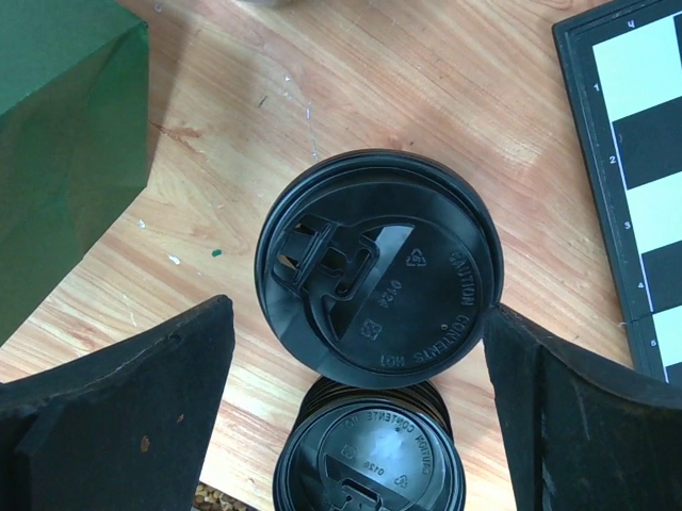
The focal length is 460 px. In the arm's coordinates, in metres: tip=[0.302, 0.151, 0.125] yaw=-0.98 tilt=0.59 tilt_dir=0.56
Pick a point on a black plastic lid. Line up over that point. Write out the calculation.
Black plastic lid: pixel (378, 256)
Where the gripper would land: (358, 299)
Offset right in the picture ≈ 0.007 m
Offset up in the picture ≈ 0.016 m
Picture right, in the arm's axes = (cos(yaw), sin(yaw)) = (cos(-0.98), sin(-0.98)) = (0.557, -0.830)
Picture up, in the arm's axes = (-sin(yaw), cos(yaw)) = (0.830, 0.557)
Move = offset right · picture right + offset up · picture up = 0.007 · (0.557, -0.830) + 0.016 · (0.830, 0.557) = (0.017, 0.003) m
Goal = tip + move = (0.302, 0.151) + (0.017, 0.003) = (0.319, 0.154) m
Length of the move = √(0.017² + 0.003²) = 0.017 m
Lined up before moving (within 0.02 m)? 0.017 < 0.02, so yes
